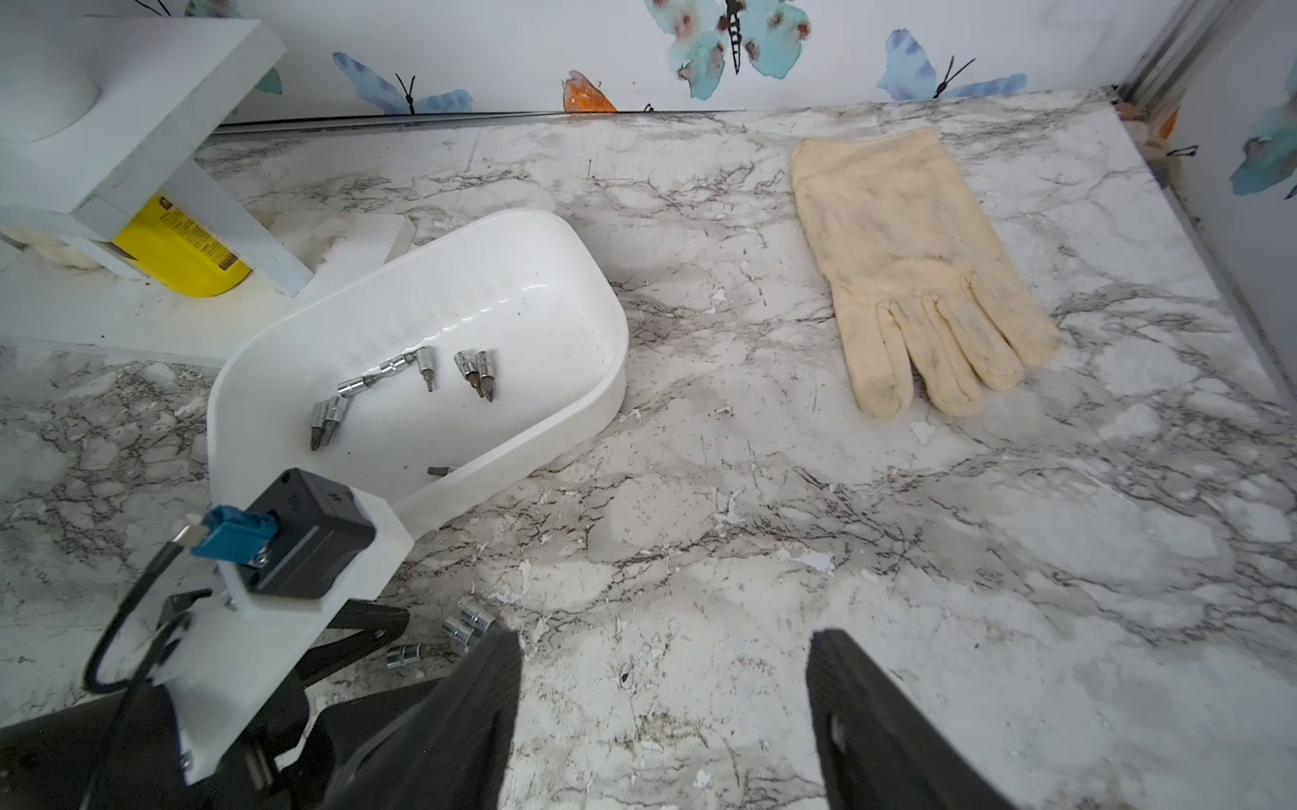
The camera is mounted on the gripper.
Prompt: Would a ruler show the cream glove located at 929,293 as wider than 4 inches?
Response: Yes

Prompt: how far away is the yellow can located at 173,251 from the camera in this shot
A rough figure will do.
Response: Relative to the camera, the yellow can located at 173,251 sits at a depth of 13 inches.

